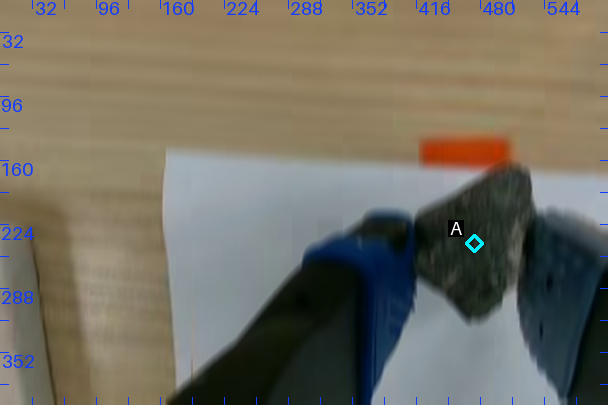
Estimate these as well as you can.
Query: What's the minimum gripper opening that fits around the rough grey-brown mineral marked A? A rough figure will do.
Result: 0.02 metres.
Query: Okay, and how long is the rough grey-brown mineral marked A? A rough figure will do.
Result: 0.03 metres.
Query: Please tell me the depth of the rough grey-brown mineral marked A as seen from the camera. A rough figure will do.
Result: 0.13 metres.
